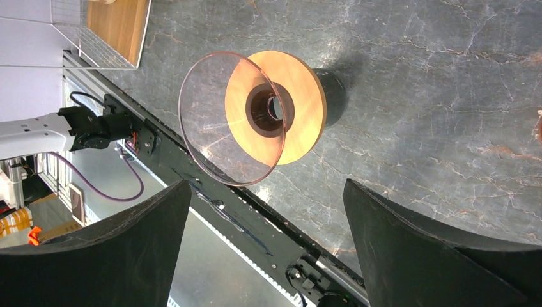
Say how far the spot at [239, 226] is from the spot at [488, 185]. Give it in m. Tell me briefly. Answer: It comes to 0.417 m.
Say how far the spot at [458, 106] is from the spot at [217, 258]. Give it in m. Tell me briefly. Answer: It comes to 0.548 m.
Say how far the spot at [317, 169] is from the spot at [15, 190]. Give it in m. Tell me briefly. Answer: It comes to 1.485 m.
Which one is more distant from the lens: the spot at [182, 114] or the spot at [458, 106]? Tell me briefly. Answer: The spot at [458, 106] is the farther one.
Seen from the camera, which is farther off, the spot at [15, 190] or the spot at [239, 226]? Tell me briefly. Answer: The spot at [15, 190] sits farther back.
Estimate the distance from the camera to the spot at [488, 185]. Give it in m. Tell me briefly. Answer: 0.328 m, roughly.
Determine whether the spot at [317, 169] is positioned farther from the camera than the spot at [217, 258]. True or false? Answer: False
